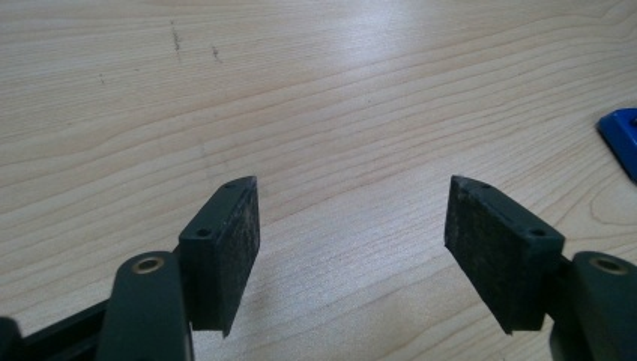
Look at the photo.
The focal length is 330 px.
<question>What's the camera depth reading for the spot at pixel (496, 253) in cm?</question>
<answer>7.6</answer>
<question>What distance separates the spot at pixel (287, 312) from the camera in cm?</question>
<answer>12.5</answer>
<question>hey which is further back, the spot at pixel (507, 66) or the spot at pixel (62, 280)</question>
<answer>spot at pixel (507, 66)</answer>
